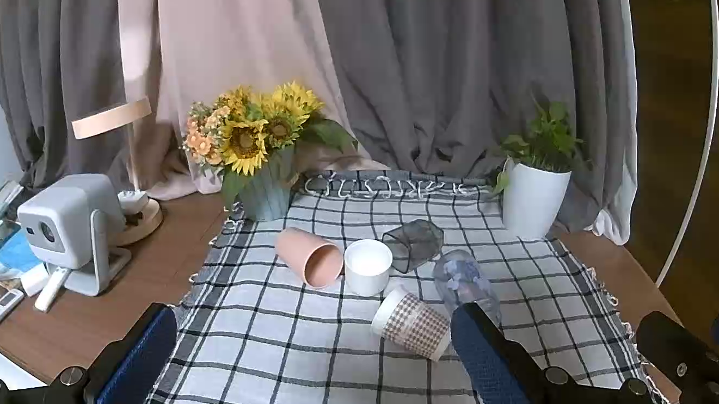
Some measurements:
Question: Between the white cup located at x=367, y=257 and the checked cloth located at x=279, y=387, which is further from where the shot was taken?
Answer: the white cup

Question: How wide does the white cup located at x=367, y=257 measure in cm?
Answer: about 6.2 cm

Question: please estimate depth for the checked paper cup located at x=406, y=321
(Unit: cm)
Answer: about 36.1 cm

